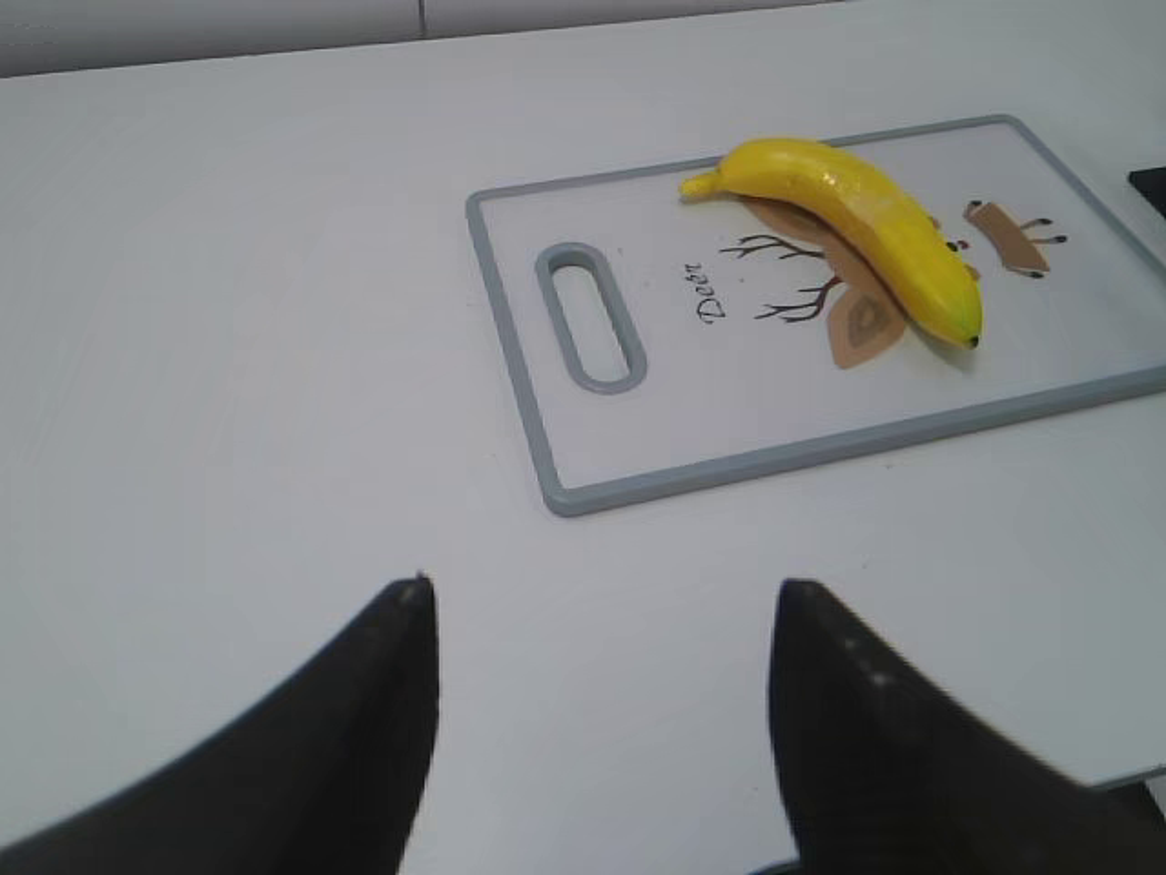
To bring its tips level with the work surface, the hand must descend 222 millimetres.
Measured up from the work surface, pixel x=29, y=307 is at 0 millimetres.
